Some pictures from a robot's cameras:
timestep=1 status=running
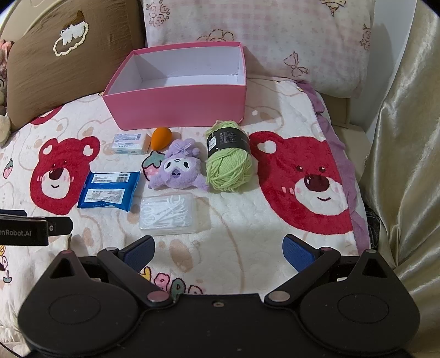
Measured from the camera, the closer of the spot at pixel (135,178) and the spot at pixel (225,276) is the spot at pixel (225,276).
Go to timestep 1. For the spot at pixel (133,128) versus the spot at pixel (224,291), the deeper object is the spot at pixel (133,128).
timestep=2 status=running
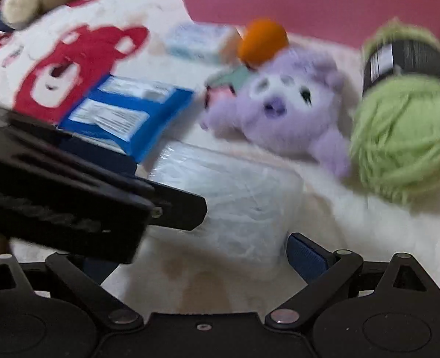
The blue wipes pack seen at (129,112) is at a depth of 21.3 cm.
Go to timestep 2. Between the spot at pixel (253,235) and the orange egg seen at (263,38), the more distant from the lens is the orange egg seen at (263,38).
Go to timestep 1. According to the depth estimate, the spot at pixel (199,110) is 37.5 cm from the camera.
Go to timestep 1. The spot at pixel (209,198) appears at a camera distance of 34.6 cm.
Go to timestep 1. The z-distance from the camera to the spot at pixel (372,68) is 49.9 cm.
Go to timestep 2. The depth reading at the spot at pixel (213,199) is 14.9 cm.
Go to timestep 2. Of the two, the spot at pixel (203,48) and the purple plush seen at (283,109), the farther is the spot at pixel (203,48).
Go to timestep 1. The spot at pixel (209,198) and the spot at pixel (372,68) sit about 77.3 cm from each other.
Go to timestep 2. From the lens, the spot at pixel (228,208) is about 14.6 cm away.
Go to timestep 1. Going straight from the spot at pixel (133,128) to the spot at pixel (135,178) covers 13.9 cm.
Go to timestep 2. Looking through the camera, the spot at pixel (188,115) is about 22.3 cm away.
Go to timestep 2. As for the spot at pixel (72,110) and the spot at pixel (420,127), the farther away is the spot at pixel (72,110).
